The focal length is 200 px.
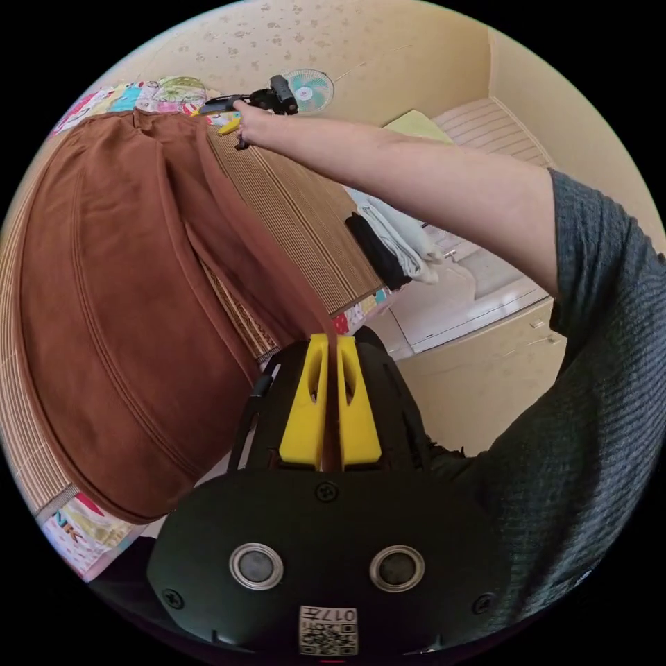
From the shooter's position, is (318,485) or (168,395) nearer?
(318,485)

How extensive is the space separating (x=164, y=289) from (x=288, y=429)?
0.27 metres

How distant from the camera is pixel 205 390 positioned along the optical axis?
0.21 m

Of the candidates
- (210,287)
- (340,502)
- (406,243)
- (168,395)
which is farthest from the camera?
(406,243)

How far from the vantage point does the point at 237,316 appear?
27.7 cm

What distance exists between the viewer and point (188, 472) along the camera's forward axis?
0.19m

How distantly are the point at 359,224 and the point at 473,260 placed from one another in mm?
2055

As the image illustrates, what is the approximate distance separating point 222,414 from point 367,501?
10.02 inches

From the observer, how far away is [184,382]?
19.4 cm

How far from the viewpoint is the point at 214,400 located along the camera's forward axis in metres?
0.22

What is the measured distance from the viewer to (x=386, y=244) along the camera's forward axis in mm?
782

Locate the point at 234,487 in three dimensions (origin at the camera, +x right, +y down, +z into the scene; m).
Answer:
(-0.031, 0.045, 0.045)

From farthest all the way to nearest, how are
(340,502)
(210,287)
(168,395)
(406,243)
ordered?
(406,243)
(210,287)
(168,395)
(340,502)

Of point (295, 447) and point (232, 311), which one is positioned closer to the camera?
point (295, 447)

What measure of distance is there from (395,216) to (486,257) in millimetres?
2069

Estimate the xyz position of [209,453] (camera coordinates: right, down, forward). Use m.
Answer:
(-0.182, 0.161, 0.220)

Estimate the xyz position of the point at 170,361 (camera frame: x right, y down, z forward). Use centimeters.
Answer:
(-20.3, 2.5, 18.8)

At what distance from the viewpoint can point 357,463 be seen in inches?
2.39

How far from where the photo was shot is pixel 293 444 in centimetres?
6.4

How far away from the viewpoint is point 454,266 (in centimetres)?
212.8

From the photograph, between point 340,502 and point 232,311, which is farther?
point 232,311

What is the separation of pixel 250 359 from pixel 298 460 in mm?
239

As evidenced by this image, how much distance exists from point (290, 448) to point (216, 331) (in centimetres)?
24.2
